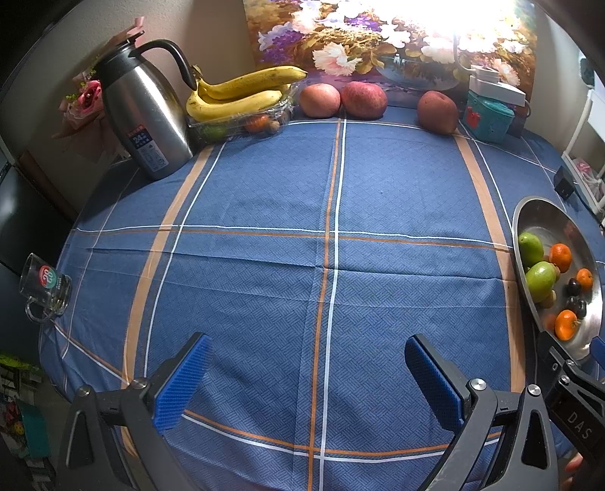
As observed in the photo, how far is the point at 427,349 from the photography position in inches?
3.47

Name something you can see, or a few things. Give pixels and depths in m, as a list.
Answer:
- counter (265, 212): 0.264 m

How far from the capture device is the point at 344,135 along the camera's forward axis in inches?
12.26

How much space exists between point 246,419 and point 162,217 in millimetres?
289

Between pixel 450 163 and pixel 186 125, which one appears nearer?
pixel 450 163

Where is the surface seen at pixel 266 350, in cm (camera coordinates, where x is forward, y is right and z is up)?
(19.6, -3.5, -7.6)

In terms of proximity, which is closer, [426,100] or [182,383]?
[182,383]

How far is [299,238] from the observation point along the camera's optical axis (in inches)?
9.54

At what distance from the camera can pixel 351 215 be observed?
0.247 m

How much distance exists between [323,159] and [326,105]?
0.402 ft

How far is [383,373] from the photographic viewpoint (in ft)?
0.570

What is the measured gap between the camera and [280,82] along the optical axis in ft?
0.949

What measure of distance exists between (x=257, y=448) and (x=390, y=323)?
6.47 inches

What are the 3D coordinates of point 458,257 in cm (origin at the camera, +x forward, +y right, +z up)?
(20.8, 16.2, 1.0)

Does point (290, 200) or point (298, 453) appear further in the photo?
point (290, 200)

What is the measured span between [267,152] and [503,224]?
1.150 ft

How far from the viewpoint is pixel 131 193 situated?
34.0cm

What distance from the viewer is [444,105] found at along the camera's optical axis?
0.251m
